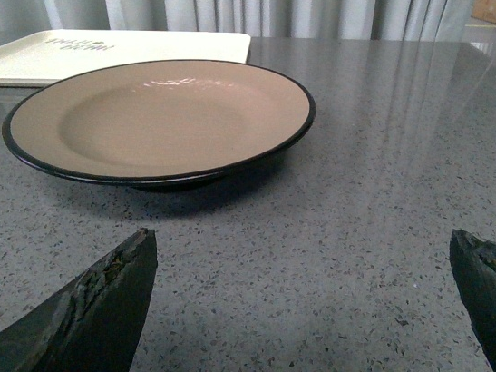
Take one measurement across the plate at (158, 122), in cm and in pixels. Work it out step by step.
Physical size ≈ 20.4 cm
Edge pixels: (2, 129), (313, 117)
Apparent size = √((313 - 2)² + (129 - 117)²) = 311 px
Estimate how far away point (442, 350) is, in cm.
16.0
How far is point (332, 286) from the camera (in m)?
0.19
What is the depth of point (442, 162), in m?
0.30
